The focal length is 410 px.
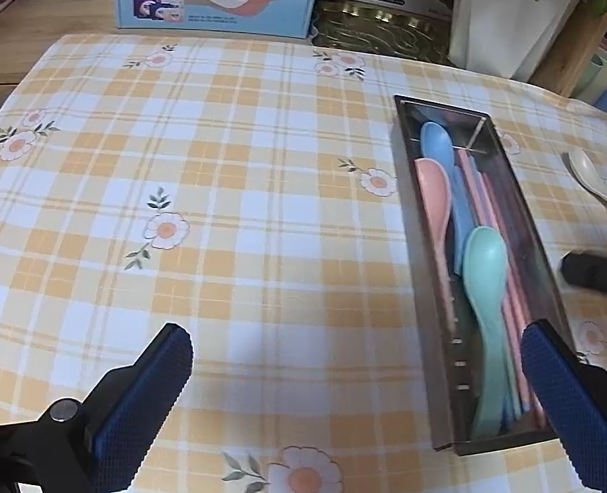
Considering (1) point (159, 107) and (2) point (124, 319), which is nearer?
(2) point (124, 319)

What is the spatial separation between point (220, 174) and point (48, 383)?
0.642ft

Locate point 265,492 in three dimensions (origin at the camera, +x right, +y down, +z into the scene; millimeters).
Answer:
(-23, 129, 185)

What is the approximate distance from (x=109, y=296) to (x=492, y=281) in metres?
0.249

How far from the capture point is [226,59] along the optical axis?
402 millimetres

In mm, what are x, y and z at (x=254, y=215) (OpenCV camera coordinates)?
(-35, -21, 287)

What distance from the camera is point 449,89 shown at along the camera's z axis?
0.431 m

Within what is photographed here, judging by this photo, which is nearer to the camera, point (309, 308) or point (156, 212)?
point (309, 308)

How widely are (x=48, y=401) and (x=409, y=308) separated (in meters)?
0.234

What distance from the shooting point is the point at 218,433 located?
0.658ft

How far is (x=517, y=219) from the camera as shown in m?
0.280

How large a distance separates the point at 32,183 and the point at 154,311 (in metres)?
0.158

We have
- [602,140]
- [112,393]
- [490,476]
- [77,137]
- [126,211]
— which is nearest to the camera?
[112,393]

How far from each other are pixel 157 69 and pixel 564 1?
47.1 centimetres

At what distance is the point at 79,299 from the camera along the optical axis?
0.230m

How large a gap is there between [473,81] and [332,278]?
34.8 cm

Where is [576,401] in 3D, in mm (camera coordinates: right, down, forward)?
(59, 37, 71)

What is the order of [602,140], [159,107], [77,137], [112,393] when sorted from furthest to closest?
[602,140], [159,107], [77,137], [112,393]

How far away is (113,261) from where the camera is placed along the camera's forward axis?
250mm

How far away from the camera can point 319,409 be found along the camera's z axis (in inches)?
8.51

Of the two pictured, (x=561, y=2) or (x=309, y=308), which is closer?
(x=309, y=308)

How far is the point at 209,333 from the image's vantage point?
9.20 inches

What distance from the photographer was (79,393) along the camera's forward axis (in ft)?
0.647
